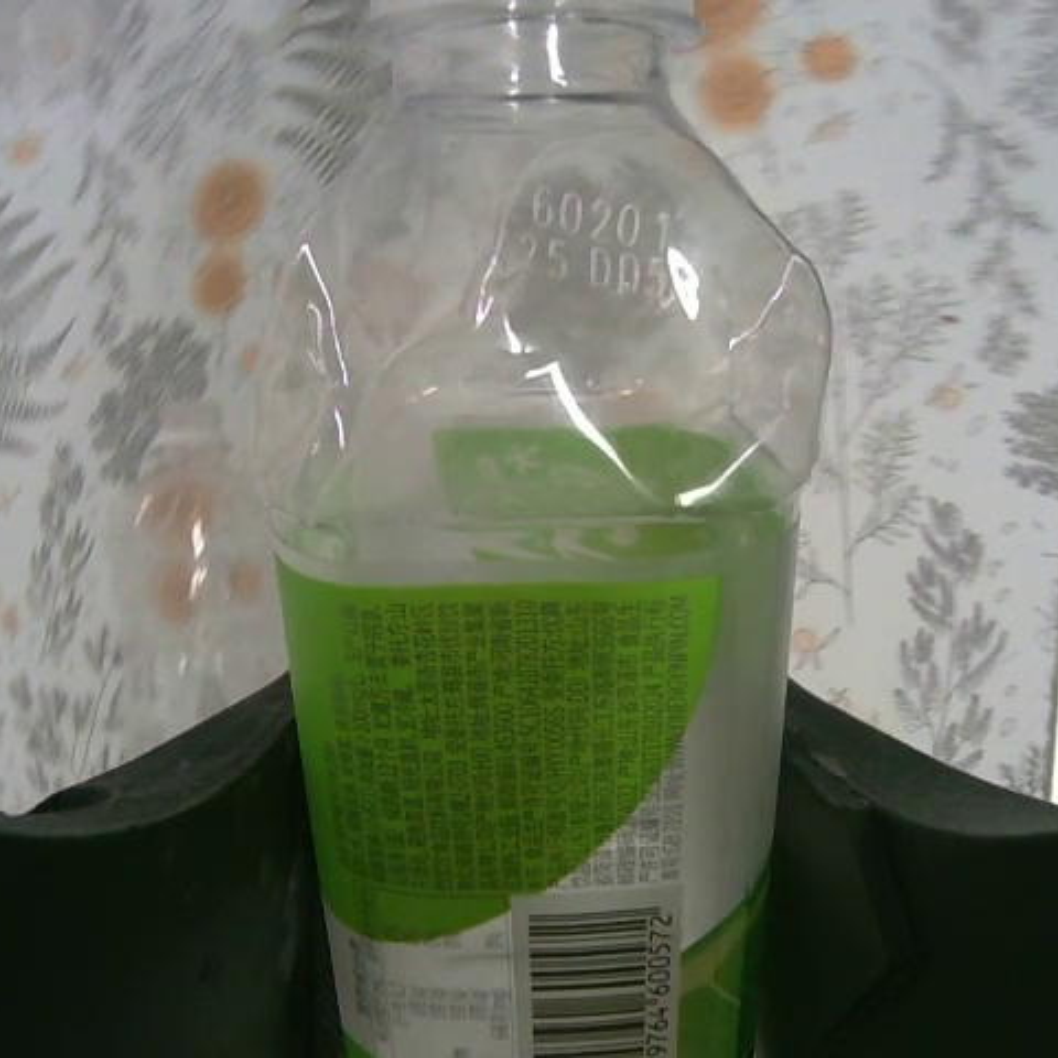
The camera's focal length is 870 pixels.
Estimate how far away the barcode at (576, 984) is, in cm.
8.9
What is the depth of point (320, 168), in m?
0.402
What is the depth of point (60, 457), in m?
0.429
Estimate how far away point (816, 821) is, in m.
0.077
